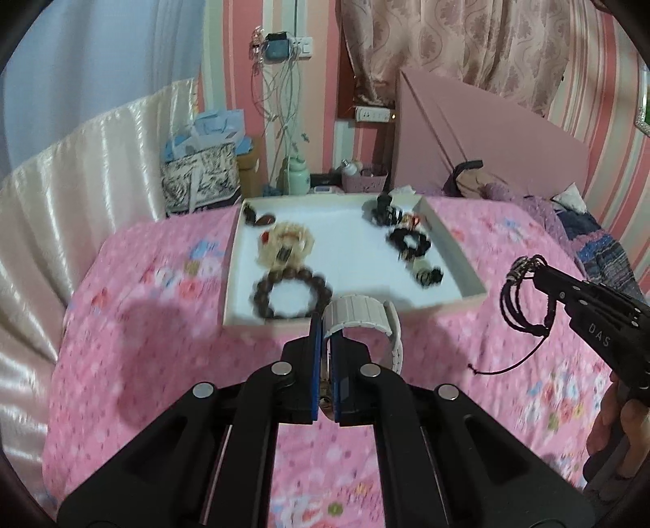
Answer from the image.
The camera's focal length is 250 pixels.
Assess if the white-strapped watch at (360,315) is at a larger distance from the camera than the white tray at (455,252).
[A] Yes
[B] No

B

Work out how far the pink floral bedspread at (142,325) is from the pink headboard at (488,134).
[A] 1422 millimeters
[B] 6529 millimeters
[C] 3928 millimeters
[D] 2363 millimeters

A

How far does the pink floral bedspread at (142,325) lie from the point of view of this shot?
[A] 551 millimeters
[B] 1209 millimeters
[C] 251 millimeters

C

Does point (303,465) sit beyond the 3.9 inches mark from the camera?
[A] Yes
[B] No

A

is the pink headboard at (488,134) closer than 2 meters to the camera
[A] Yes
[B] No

A

